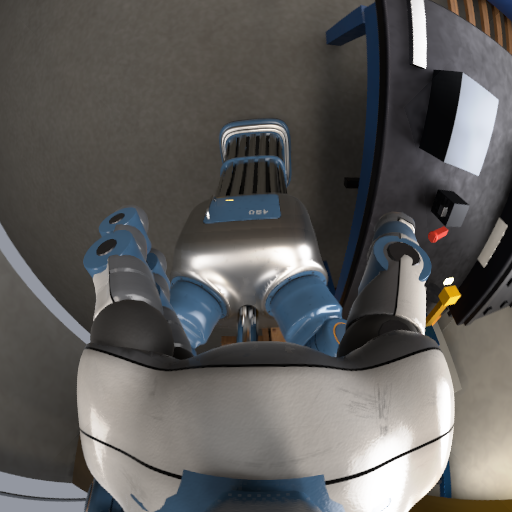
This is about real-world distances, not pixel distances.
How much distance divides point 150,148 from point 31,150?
1571 millimetres

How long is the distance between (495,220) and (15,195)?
476.5 cm

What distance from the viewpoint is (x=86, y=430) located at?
26mm

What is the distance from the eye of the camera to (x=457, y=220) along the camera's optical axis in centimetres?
67.8

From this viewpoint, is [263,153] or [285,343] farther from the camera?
[263,153]

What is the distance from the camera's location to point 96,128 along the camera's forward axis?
4.106 feet

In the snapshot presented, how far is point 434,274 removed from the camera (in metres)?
1.099

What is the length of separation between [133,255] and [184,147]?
166.9 centimetres

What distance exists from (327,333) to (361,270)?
85.2cm

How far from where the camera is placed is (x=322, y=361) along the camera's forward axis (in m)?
0.036

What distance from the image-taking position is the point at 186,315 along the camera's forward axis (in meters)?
0.420

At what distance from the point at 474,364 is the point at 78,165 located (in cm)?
569.7

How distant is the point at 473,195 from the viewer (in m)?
0.706

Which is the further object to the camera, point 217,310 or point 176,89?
point 176,89

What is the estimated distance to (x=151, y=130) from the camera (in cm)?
133.3

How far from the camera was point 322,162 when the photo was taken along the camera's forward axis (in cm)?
151.1

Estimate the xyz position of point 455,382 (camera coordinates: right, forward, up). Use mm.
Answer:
(3145, 2007, -1994)

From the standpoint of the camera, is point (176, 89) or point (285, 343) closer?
point (285, 343)

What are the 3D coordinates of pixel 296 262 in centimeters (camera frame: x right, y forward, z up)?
(8.2, 44.0, -1.3)

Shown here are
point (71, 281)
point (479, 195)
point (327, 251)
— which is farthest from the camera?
point (71, 281)

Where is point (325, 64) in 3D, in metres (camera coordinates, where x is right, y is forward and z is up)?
(0.460, 1.008, 1.266)

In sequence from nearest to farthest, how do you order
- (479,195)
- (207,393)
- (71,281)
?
(207,393)
(479,195)
(71,281)

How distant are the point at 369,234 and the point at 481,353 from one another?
11.159ft
